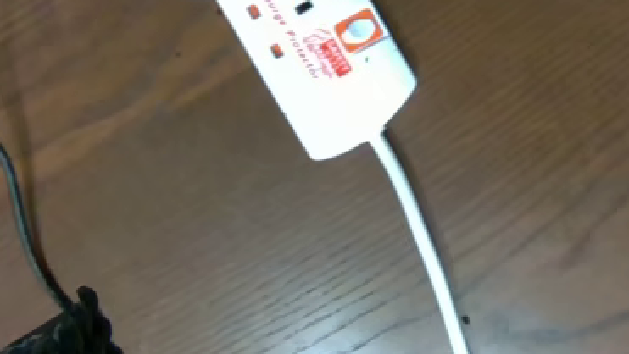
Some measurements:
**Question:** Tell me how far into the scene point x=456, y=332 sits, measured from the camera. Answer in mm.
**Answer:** 298

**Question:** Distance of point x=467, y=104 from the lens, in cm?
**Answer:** 28.7

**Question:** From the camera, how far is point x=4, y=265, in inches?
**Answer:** 13.0

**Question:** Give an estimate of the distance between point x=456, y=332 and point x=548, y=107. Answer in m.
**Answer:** 0.131

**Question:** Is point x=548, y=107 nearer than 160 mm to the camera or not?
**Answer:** No.

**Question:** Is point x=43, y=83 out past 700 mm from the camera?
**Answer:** No.

